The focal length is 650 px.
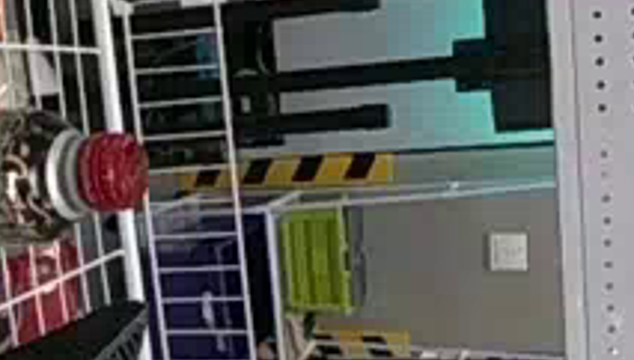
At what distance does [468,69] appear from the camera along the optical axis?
132.2 cm

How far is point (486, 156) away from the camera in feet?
6.89

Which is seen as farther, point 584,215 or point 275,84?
point 275,84

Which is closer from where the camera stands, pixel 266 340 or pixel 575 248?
pixel 575 248

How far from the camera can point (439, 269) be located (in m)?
2.19

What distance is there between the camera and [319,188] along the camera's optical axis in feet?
7.24

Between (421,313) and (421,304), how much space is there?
0.03 meters

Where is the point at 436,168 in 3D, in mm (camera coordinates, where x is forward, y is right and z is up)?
(2152, 408, 41)

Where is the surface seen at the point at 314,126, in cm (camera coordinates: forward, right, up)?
(173.8, -0.1, 14.5)

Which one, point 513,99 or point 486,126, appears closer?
point 513,99

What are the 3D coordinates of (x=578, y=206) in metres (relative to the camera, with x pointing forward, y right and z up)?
(0.439, 0.186, -0.019)

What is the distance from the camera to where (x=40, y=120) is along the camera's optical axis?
31.7 centimetres

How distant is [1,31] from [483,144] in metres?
1.75

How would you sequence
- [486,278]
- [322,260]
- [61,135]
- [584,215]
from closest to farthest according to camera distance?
1. [61,135]
2. [584,215]
3. [322,260]
4. [486,278]

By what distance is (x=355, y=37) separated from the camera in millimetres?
2269

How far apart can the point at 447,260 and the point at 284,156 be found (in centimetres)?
67.3

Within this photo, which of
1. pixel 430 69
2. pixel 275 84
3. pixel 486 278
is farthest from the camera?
pixel 486 278

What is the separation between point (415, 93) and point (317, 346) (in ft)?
3.12

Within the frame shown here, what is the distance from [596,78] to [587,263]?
13.2 centimetres

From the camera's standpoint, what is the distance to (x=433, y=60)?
1349 millimetres

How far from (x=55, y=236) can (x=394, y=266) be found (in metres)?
1.97

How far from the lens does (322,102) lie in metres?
2.26

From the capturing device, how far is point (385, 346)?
226.3cm
